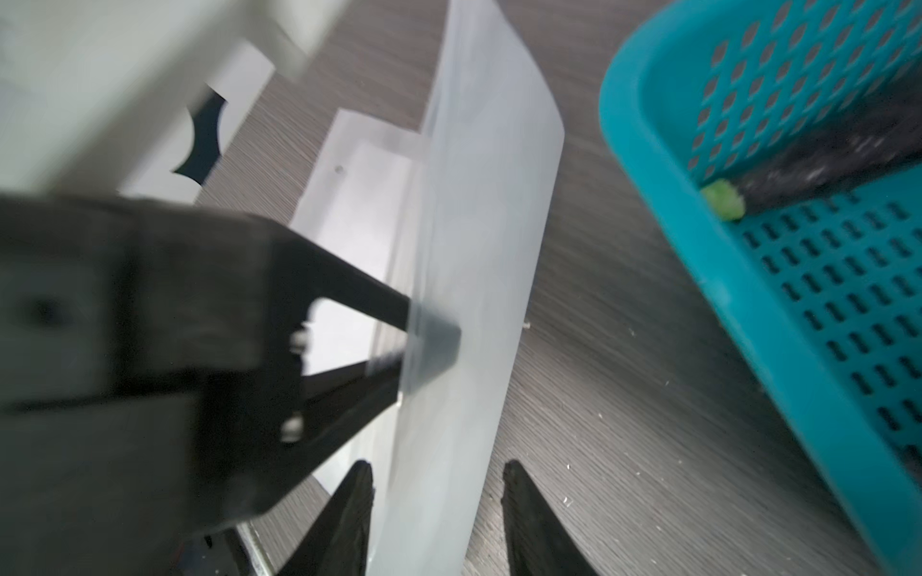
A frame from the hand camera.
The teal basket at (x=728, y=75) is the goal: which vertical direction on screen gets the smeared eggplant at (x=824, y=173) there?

up

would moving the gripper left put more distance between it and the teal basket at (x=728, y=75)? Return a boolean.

True

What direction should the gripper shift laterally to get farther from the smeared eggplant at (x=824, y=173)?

left

